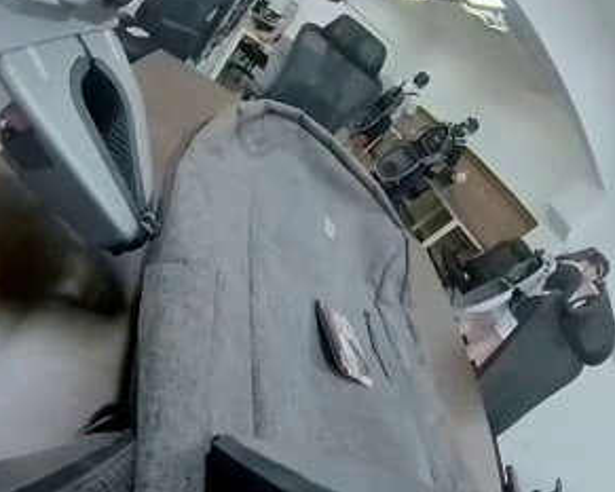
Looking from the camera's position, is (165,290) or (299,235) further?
(299,235)

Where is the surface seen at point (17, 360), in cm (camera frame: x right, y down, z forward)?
(-13.2, 5.4, 10.1)

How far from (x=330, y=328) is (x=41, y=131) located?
21.7 centimetres

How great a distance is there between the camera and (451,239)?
3.960m

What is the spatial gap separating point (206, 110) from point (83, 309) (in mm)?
377

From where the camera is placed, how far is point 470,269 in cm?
351.7

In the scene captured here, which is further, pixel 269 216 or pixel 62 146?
pixel 269 216

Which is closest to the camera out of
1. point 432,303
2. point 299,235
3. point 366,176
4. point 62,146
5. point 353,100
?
point 62,146

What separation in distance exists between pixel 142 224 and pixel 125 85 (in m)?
0.074

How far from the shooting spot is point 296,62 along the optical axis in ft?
4.940

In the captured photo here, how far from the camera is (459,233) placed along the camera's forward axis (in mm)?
3928

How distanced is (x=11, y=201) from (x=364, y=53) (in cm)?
172.6

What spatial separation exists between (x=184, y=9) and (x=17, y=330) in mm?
2043

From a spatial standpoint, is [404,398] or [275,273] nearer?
[275,273]

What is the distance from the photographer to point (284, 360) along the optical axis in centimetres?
18.1

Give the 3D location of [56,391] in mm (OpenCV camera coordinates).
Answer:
(-114, 70, 108)

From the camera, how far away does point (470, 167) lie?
4.435 metres

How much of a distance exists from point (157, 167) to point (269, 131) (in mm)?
106

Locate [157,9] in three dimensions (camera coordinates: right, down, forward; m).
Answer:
(-0.723, -1.388, 1.484)

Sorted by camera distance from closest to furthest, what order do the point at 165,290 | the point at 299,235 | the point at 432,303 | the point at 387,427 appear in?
the point at 165,290
the point at 387,427
the point at 299,235
the point at 432,303

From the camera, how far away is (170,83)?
0.426m

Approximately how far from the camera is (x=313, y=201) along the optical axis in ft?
1.051

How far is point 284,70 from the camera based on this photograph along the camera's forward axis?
1.512m
